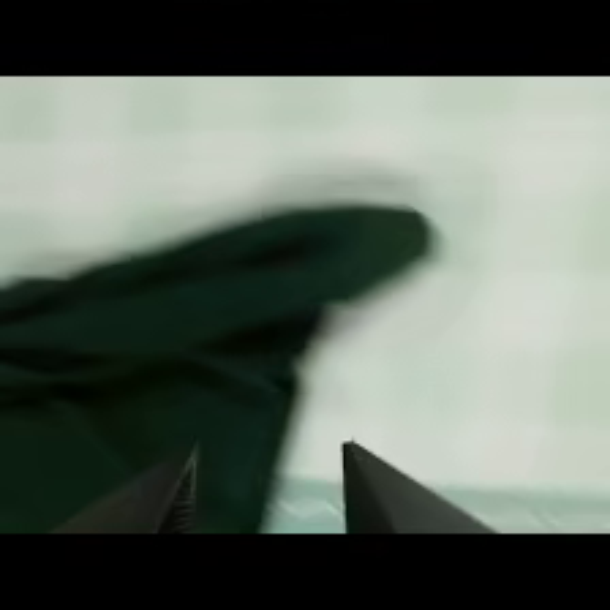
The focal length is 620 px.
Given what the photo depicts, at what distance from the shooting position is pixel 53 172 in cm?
35.4

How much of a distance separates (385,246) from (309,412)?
0.102 metres

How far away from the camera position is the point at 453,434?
13.12 inches

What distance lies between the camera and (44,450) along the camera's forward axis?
37.4 centimetres

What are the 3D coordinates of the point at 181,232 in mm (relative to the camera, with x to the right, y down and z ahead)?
(-46, -58, 342)

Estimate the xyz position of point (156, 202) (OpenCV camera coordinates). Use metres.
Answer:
(-0.059, -0.075, 0.343)

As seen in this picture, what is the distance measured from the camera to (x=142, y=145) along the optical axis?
0.339 meters

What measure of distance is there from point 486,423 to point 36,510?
0.875 ft

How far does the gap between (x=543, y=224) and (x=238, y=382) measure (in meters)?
0.176

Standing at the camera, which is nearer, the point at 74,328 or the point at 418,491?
the point at 418,491

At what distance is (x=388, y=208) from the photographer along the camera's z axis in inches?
12.39

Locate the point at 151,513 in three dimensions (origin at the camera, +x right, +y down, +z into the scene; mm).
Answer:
(-26, 40, 142)

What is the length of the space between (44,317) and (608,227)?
0.980ft

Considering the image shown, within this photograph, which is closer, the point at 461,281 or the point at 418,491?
the point at 418,491

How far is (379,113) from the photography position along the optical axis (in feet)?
1.009

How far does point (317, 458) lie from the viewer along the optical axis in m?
0.357

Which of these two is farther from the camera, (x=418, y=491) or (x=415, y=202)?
(x=415, y=202)

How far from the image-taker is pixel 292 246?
0.321 metres

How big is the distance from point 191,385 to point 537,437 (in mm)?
189

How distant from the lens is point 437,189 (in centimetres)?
31.1

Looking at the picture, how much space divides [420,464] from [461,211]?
0.136 metres
